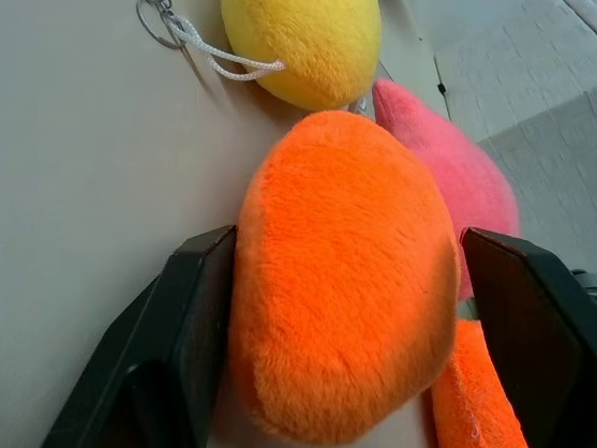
Does the gap between the lens and the spot at pixel (x=429, y=275) exceed 0.04 metres? Reply YES or NO.
YES
What depth does the camera see the toy seen at (x=341, y=277) at (m)? Digits only.
0.082
Compared with the spot at pixel (x=70, y=185), is the spot at pixel (x=312, y=34) farther from the camera? Reply YES or NO.
YES
Has the spot at pixel (x=372, y=325) got more than 0.04 metres of space between it and the camera? Reply YES or NO.
YES
